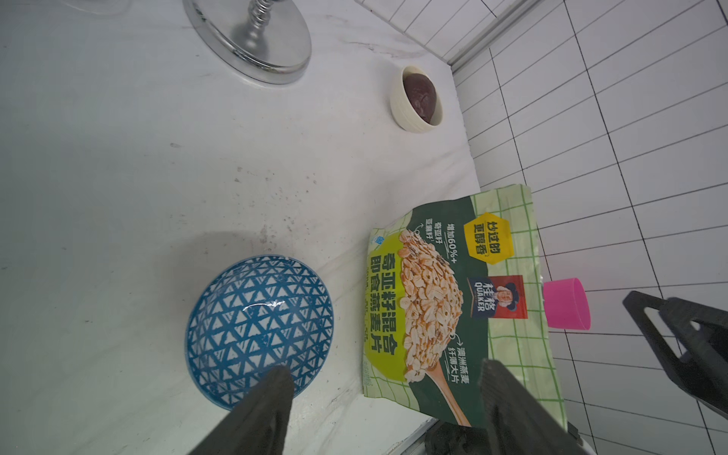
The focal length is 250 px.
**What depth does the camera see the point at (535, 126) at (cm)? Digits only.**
61.0

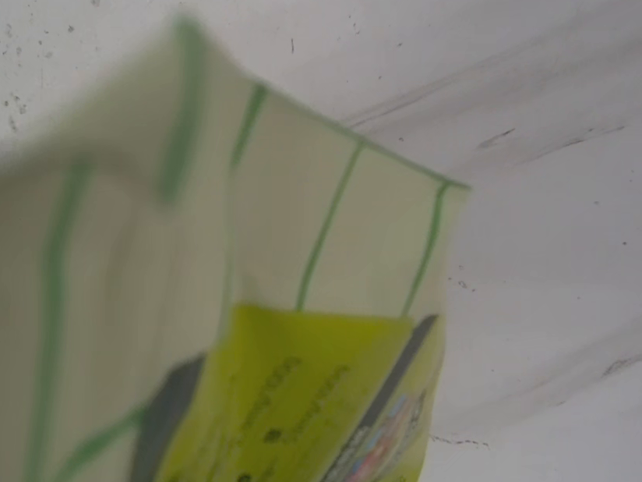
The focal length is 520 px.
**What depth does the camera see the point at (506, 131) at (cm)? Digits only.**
26.2

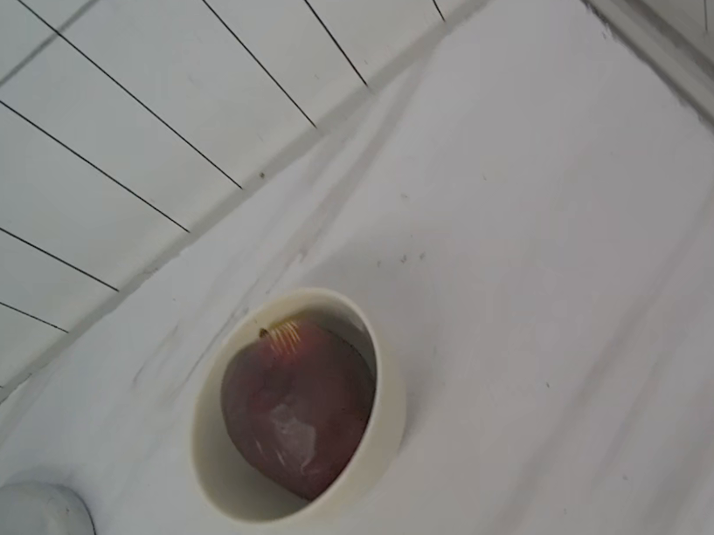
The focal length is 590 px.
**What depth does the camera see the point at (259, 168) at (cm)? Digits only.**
50.8

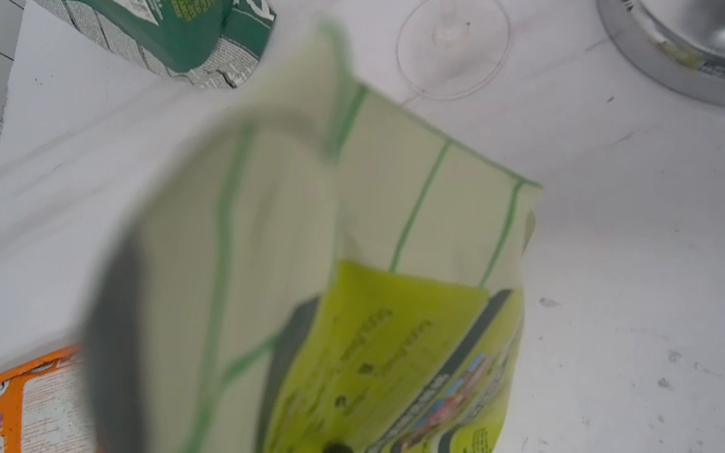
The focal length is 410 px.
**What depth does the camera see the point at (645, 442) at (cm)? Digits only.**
21.3

